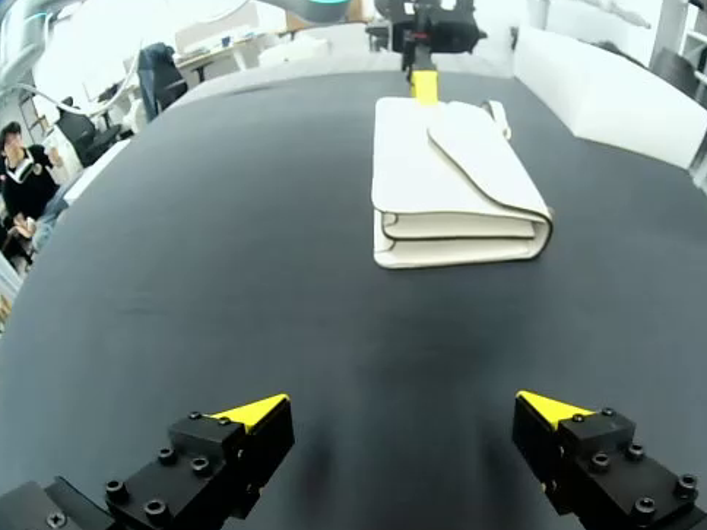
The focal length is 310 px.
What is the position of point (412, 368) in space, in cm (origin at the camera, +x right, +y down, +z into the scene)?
(3.6, 6.5, 18.3)

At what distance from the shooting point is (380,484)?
0.460ft

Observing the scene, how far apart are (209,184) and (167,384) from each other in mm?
255

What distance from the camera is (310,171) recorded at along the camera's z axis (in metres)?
0.341

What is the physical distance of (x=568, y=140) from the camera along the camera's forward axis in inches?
14.27

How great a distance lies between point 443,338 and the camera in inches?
7.63

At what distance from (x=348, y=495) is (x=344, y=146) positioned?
14.22 inches

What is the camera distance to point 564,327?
7.20 inches

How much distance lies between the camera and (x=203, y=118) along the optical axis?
55.7 cm

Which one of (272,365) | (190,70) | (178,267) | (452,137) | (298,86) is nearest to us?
(272,365)

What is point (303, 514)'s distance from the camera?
13.2 centimetres

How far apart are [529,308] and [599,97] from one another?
40.1 cm

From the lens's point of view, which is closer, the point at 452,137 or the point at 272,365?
the point at 272,365

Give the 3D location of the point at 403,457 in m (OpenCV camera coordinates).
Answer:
(0.025, 0.108, 0.149)

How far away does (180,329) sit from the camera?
22.4cm

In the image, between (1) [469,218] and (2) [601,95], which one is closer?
(1) [469,218]

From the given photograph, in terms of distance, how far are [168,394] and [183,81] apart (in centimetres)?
249.4

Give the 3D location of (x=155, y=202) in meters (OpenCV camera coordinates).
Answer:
(-0.278, -0.089, 0.362)

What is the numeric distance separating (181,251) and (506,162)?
31.4 cm

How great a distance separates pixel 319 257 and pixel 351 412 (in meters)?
0.127

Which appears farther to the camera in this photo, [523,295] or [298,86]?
[298,86]

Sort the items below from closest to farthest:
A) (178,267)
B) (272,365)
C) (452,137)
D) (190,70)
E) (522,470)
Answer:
(522,470)
(272,365)
(452,137)
(178,267)
(190,70)

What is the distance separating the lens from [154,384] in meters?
0.194
